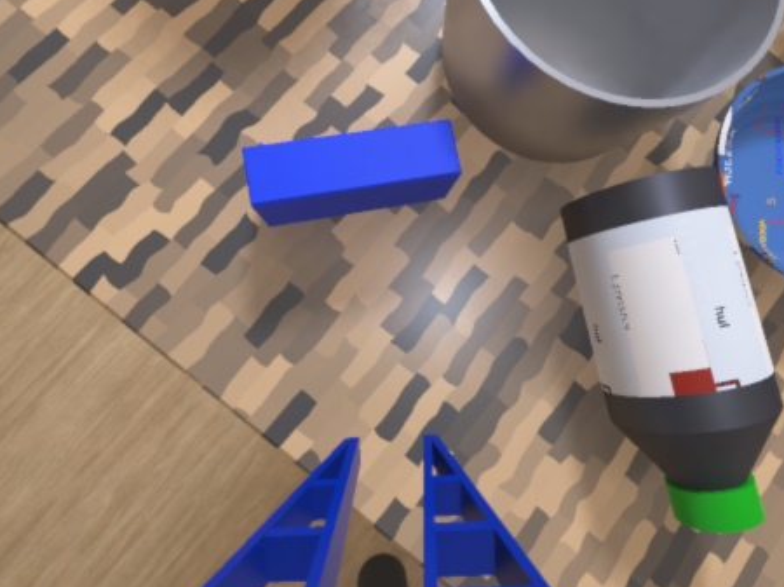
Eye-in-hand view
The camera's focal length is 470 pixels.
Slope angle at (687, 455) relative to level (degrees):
54°
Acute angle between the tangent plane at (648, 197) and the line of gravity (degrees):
64°
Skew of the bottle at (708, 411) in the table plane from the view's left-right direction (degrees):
79°
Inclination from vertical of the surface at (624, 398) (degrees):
12°
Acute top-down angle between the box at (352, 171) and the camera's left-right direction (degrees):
11°
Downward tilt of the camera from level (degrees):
84°
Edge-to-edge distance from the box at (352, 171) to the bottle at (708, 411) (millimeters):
45 mm
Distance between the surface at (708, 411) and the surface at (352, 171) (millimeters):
145 mm
